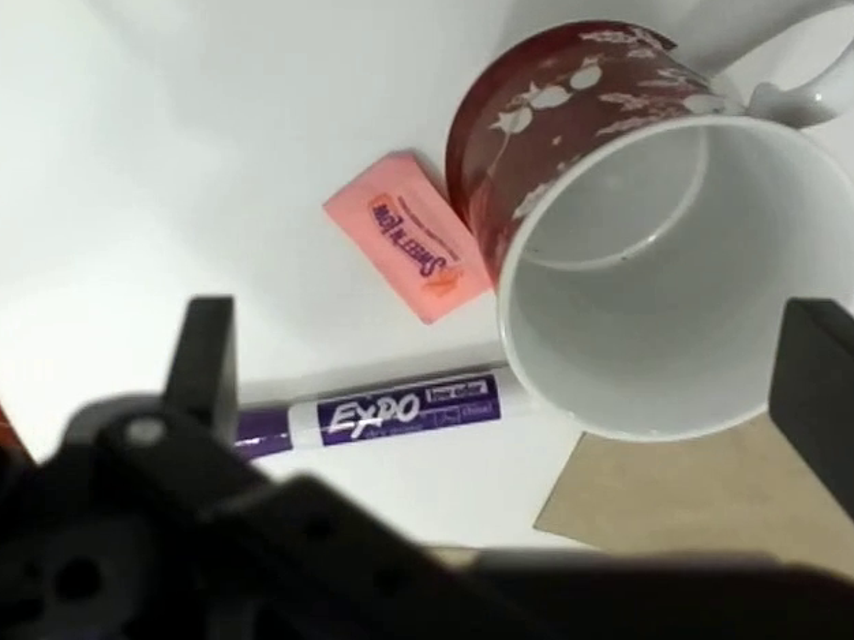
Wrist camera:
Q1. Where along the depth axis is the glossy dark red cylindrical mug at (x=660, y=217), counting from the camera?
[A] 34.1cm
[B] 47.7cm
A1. [A] 34.1cm

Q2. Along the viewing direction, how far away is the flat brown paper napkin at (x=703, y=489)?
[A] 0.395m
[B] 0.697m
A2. [A] 0.395m

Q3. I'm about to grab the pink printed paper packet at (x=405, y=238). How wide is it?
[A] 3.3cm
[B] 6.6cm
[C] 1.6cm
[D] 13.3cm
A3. [A] 3.3cm

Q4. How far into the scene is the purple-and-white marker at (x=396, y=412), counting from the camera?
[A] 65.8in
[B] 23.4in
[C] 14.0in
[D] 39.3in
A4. [C] 14.0in

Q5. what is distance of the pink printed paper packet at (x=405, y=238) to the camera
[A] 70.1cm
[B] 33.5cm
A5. [B] 33.5cm

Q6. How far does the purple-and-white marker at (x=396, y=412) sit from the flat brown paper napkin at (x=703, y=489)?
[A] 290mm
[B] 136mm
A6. [B] 136mm

